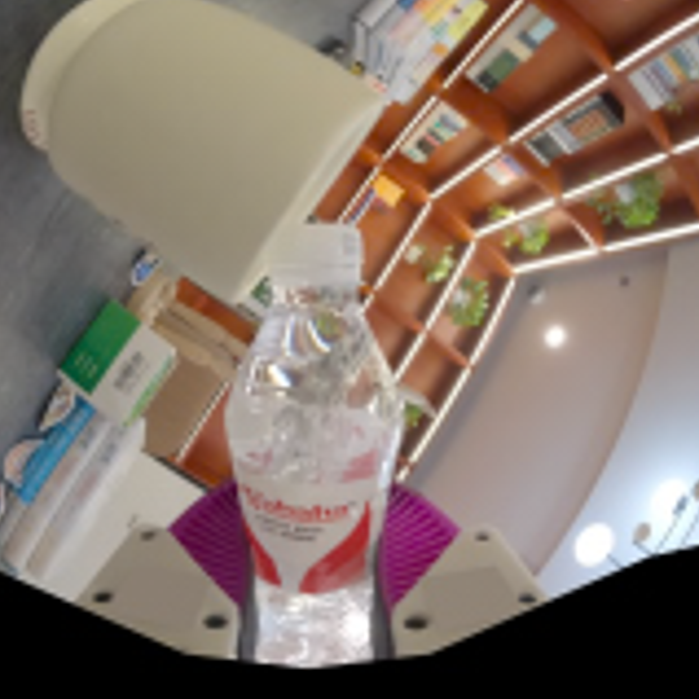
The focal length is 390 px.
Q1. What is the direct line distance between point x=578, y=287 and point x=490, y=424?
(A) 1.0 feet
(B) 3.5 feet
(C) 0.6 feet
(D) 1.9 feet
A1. (B)

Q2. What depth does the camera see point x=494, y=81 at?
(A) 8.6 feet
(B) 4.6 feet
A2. (B)

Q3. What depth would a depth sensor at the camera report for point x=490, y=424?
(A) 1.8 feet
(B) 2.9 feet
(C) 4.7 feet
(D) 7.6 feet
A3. (D)

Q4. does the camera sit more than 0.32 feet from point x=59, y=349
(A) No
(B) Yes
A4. (B)

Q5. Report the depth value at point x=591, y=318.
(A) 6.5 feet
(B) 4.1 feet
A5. (A)

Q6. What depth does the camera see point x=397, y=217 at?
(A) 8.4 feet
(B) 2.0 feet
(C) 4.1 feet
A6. (A)

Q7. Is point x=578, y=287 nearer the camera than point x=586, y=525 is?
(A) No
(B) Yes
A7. (A)

